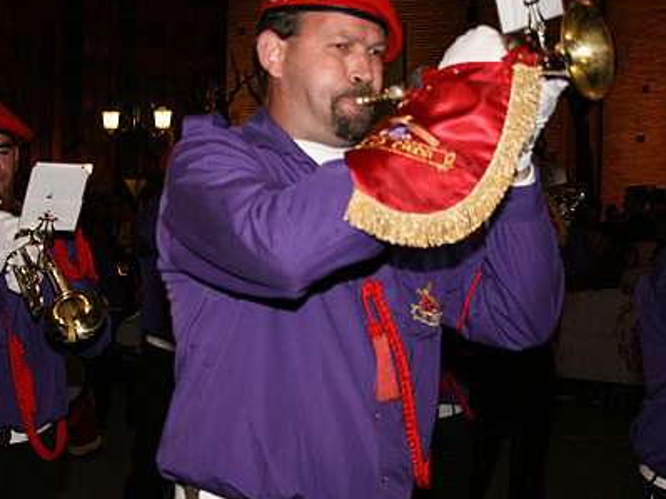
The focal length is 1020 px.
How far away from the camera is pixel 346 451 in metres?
2.17

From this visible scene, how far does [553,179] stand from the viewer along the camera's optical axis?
678cm

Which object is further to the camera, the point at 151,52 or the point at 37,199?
the point at 151,52

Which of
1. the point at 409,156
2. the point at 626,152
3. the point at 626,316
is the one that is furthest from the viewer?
the point at 626,152

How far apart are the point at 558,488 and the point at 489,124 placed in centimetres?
698

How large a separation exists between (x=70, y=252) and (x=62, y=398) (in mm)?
598

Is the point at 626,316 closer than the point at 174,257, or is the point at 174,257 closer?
the point at 174,257

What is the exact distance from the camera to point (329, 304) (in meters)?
2.23

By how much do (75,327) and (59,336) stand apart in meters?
0.07

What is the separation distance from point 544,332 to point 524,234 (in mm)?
272

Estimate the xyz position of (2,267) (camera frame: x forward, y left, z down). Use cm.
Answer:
(371, 122, 7)

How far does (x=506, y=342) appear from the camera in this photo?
2514 millimetres

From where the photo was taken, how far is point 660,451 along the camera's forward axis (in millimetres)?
3379

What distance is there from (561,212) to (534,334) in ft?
15.5

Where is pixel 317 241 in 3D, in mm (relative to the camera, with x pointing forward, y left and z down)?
(1747, 26, -14)

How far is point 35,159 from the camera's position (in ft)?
126

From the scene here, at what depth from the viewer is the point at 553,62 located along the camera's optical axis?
1833 millimetres

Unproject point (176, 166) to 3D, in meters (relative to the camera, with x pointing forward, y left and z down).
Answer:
(2.02, 0.31, -0.17)

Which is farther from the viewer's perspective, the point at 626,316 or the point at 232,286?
the point at 626,316

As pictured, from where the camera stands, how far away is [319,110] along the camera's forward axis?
229 centimetres

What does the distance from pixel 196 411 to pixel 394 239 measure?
0.74 meters

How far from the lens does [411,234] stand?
1.73 metres

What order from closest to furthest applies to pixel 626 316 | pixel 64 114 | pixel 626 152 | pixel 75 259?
pixel 75 259, pixel 626 316, pixel 626 152, pixel 64 114
